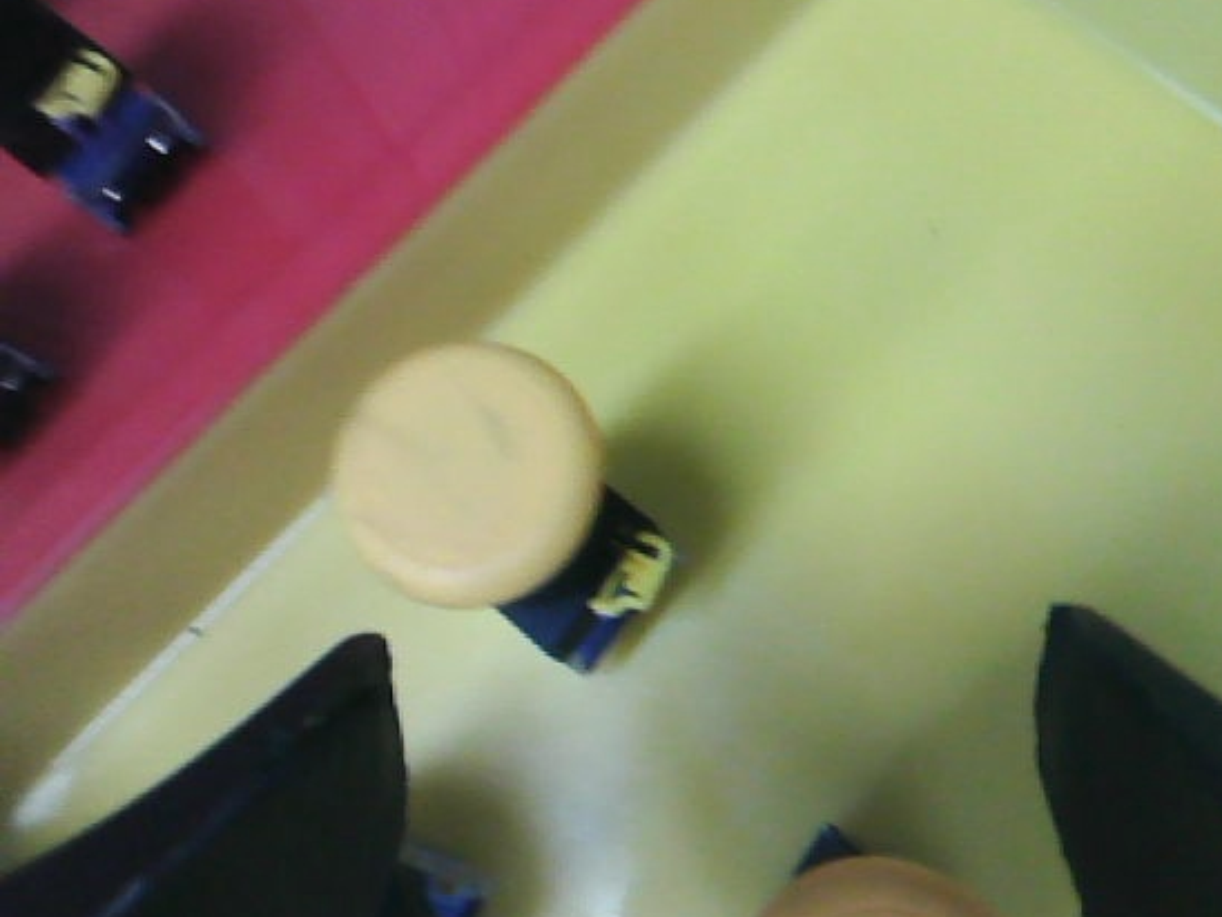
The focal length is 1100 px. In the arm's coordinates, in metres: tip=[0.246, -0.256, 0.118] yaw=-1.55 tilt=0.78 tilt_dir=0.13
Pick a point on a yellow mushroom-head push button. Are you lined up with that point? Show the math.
Yellow mushroom-head push button: at (473, 496)
Where the gripper would land if lowered straight down: (793, 787)
Error right in the image ≈ -0.037 m
Error up in the image ≈ 0.032 m
Image right, in the arm's axes = (cos(yaw), sin(yaw)) = (cos(-1.55), sin(-1.55)) = (0.021, -1.000)
Image up, in the arm's axes = (-sin(yaw), cos(yaw)) = (1.000, 0.021)
Move = error right × image right + error up × image up = -0.037 × (0.021, -1.000) + 0.032 × (1.000, 0.021) = (0.031, 0.038) m
Goal = tip + move = (0.246, -0.256) + (0.031, 0.038) = (0.277, -0.218) m
Distance to move = √(0.031² + 0.038²) = 0.049 m
Lined up (within 0.02 m)? 0.049 ≥ 0.02, so no
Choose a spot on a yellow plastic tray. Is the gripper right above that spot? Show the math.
Yellow plastic tray: at (964, 251)
Where the gripper would land if lowered straight down: (793, 787)
Error right in the image ≈ 0.042 m
Error up in the image ≈ 0.106 m
Image right, in the arm's axes = (cos(yaw), sin(yaw)) = (cos(-1.55), sin(-1.55)) = (0.021, -1.000)
Image up, in the arm's axes = (-sin(yaw), cos(yaw)) = (1.000, 0.021)
Move = error right × image right + error up × image up = 0.042 × (0.021, -1.000) + 0.106 × (1.000, 0.021) = (0.107, -0.040) m
Goal = tip + move = (0.246, -0.256) + (0.107, -0.040) = (0.353, -0.296) m
Distance to move = √(0.107² + (-0.040)²) = 0.114 m
Lined up (within 0.02 m)? 0.114 ≥ 0.02, so no
